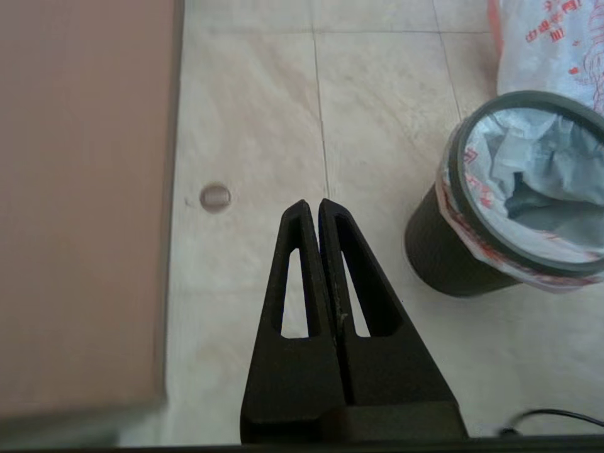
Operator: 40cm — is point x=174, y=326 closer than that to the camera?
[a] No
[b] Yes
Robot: [a] No
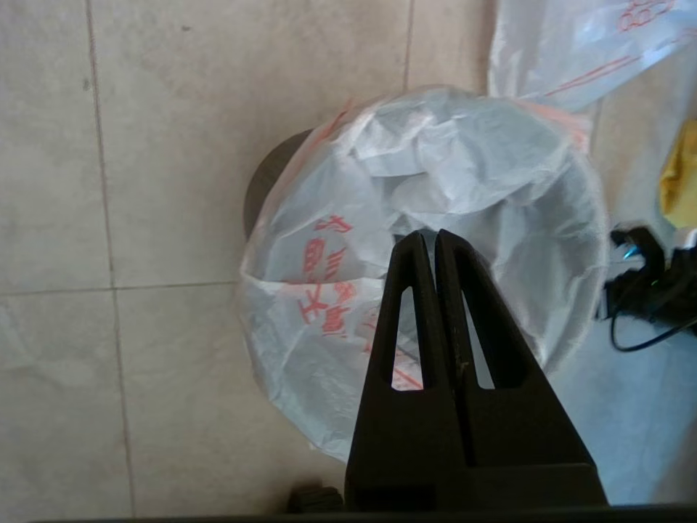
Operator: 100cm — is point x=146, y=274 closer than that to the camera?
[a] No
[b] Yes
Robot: [b] Yes
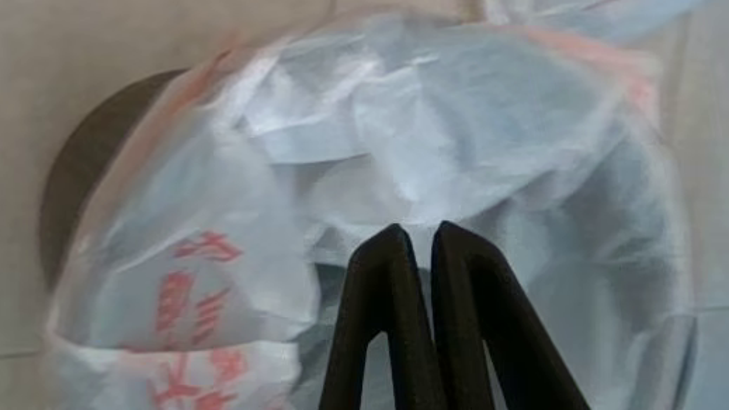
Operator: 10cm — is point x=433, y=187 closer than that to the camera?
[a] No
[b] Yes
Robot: [a] No
